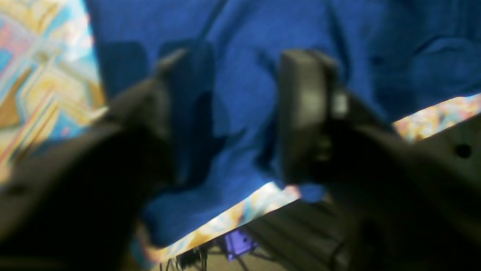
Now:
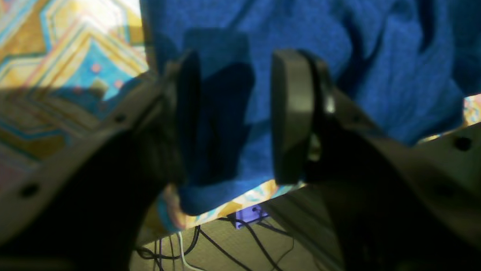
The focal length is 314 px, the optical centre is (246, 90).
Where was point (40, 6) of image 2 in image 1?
[15, 89]
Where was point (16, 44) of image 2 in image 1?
out of view
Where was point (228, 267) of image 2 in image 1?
out of view
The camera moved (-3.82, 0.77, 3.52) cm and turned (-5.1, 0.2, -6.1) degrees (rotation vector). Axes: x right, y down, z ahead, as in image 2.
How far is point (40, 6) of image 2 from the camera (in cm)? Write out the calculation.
In image 1: (15, 89)
Lens distortion: small
Corrected for the turn = (15, 89) rotated by (5.1, -0.2, 6.1) degrees = (14, 36)
Parallax in y = 36 − 6 = 30 px
Pixels from centre = 36 − 90 = -54 px
Depth = (focal length × move down − pixels from centre × move ahead) / parallax = (314 × 0.77 − (-54) × 3.52) / 30 = (241.78 − (-190.08)) / 30 = 431.86 / 30 = 14.4 cm
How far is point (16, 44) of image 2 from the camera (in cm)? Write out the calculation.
In image 1: out of view, so can't triangulate
Depth ≈ 13.8 cm
